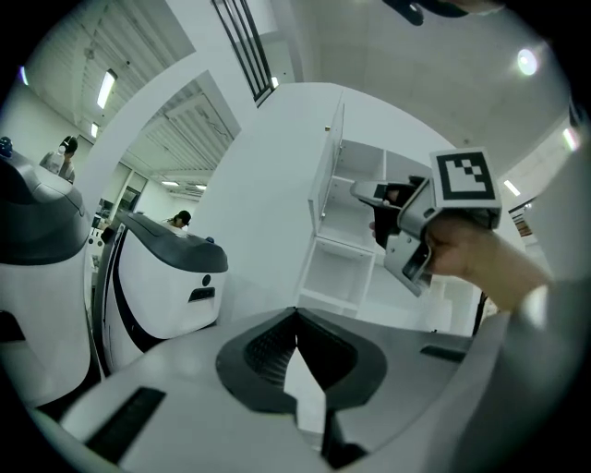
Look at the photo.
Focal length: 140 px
- The spot at x=172, y=181 or the spot at x=258, y=163, farther from camera?
= spot at x=172, y=181
- Can you estimate how far the spot at x=389, y=278 is from the spot at x=305, y=176, in mm? Roughly is fine.
= 922
- Next, the distance between the spot at x=309, y=187 and the spot at x=172, y=181. [mm] Roughly is fine.
= 5716
- Which is farther away in this picture, the spot at x=289, y=191 or the spot at x=389, y=278?
= spot at x=289, y=191
- Need depth of the spot at x=210, y=226 from the camera. [mm] Roughly is fine.
= 1086
- Does the spot at x=309, y=187 lie beyond 700 mm of the camera? Write 1 for yes and 0 for no.
= 1
- Is the spot at x=305, y=176 more than 2000 mm from where the picture was taken? Write 1 for yes and 0 for no.
= 0
- Estimate the distance that separates the spot at x=289, y=191 and the spot at x=210, y=226. [mm] Roughly is fine.
= 733
